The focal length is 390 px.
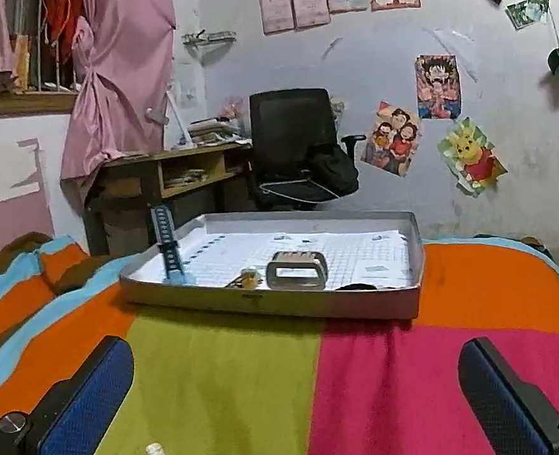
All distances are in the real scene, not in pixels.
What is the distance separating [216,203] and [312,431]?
2231 millimetres

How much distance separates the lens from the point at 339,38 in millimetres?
2051

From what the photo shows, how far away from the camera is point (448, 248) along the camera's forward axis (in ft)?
1.615

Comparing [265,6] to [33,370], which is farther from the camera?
[265,6]

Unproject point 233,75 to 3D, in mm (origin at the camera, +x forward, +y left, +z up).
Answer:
(2288, 291, 948)

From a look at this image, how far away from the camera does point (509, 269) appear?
422mm

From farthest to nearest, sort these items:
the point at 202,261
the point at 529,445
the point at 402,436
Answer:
the point at 202,261 > the point at 402,436 > the point at 529,445

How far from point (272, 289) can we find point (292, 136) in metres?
1.734

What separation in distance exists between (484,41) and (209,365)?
2235 millimetres

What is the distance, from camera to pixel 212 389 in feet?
1.131

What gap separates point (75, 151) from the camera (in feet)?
4.161

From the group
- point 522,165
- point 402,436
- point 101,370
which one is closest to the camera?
point 101,370

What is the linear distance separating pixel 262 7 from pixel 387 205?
1.443m

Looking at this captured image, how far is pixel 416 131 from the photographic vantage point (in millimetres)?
2061

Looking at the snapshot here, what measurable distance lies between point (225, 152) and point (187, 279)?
1432mm

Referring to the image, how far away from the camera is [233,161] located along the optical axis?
6.222 ft

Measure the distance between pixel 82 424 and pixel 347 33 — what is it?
2320mm

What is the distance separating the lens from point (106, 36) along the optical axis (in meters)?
1.420

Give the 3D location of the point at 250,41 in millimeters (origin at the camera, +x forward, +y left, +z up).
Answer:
(2204, 189, 1150)

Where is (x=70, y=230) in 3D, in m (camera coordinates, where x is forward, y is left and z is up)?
(1.319, 0.791, -0.010)

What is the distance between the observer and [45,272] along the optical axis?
36.21 inches

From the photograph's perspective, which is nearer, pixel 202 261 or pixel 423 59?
pixel 202 261
